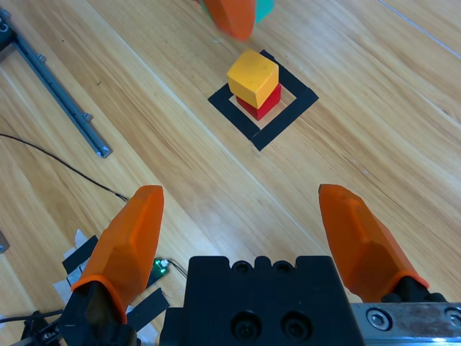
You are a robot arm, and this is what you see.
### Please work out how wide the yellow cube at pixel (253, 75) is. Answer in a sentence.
It measures about 0.05 meters.

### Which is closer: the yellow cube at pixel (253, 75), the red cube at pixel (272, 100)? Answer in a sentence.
The closer one is the yellow cube.

